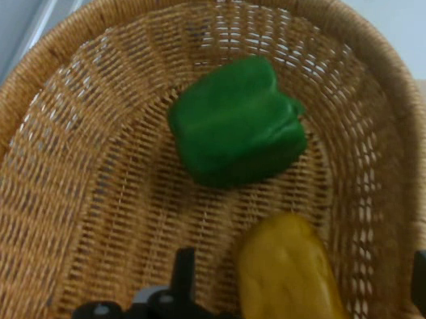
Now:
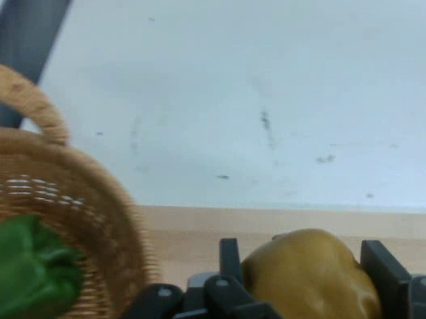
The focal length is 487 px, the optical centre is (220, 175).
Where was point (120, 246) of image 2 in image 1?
[354, 97]
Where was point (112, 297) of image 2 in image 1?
[333, 158]
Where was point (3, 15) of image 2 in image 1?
out of view
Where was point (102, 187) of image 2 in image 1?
[347, 28]
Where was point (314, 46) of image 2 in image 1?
out of view
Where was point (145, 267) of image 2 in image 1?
[412, 99]
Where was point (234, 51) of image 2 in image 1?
out of view
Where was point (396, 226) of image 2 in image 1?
out of view
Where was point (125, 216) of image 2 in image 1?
[379, 53]
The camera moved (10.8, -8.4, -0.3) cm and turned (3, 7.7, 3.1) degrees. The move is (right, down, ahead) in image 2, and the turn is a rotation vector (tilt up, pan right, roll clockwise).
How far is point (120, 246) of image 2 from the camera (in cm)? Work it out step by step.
Same point in image 1: (354, 97)
Lens distortion: small
Corrected for the turn = (354, 97) rotated by (-3, -7.7, -3.1) degrees = (281, 120)
Parallax in x = 281 − 120 = 161 px
Pixels from centre = 281 − 220 = 61 px
Depth = (focal length × move right − pixels from centre × move ahead) / parallax = (487 × 10.8 − 61 × (-0.3)) / 161 = (5259.6 − (-18.3)) / 161 = 5277.9 / 161 = 32.8 cm
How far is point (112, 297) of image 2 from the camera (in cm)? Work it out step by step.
Same point in image 1: (333, 158)
Lens distortion: small
Corrected for the turn = (333, 158) rotated by (-3, -7.7, -3.1) degrees = (265, 179)
Parallax in x = 265 − 112 = 153 px
Pixels from centre = 265 − 220 = 45 px
Depth = (focal length × move right − pixels from centre × move ahead) / parallax = (487 × 10.8 − 45 × (-0.3)) / 153 = (5259.6 − (-13.5)) / 153 = 5273.1 / 153 = 34.5 cm
